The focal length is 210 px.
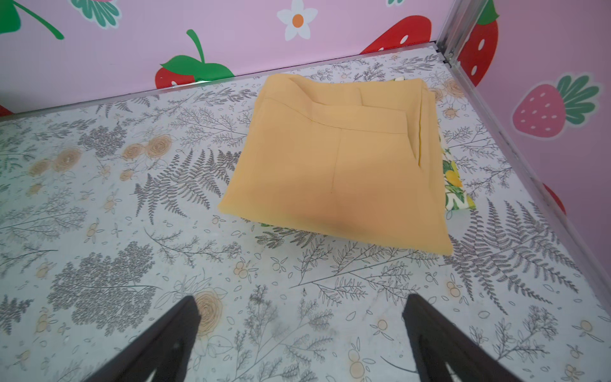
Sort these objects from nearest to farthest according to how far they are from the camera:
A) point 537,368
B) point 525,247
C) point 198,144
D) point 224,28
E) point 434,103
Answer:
point 537,368 → point 525,247 → point 434,103 → point 198,144 → point 224,28

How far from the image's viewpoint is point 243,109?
1.153ft

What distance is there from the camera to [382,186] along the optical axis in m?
0.234

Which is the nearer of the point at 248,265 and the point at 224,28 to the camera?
the point at 248,265

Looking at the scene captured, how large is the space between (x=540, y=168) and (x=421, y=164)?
0.648ft

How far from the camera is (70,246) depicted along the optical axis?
0.272m

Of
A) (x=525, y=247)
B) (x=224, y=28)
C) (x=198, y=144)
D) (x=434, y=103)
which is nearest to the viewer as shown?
(x=525, y=247)

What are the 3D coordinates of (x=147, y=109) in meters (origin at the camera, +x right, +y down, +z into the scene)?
(-0.266, -0.124, 0.369)

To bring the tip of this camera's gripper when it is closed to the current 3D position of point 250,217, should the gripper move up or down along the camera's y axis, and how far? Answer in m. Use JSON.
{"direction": "up", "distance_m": 0.023}

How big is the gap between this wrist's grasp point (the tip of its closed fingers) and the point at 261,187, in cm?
14.6

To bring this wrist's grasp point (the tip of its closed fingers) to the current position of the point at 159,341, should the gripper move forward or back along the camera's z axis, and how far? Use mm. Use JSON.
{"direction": "back", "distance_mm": 23}

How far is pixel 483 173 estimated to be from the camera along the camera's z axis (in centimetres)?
26.9

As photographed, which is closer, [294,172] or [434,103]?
[294,172]

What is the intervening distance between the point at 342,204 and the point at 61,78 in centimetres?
53.3

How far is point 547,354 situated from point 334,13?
461mm

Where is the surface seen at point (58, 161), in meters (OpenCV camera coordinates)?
(-0.382, -0.038, 0.336)

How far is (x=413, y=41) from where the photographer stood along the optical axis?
1.332ft

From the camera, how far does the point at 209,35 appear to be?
0.354 metres

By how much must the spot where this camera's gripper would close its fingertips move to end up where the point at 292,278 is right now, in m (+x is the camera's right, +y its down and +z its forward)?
(-0.010, 0.042, 0.139)

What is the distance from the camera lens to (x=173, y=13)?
1.066ft

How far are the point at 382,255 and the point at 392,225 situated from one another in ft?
0.140

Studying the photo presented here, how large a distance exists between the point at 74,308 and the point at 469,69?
0.656 meters

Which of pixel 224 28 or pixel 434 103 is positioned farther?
pixel 224 28

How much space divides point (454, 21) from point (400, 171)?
0.312m

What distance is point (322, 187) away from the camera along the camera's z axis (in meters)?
0.235

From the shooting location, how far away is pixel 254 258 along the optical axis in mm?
247

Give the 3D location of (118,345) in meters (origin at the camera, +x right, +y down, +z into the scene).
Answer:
(-0.188, 0.152, 0.220)
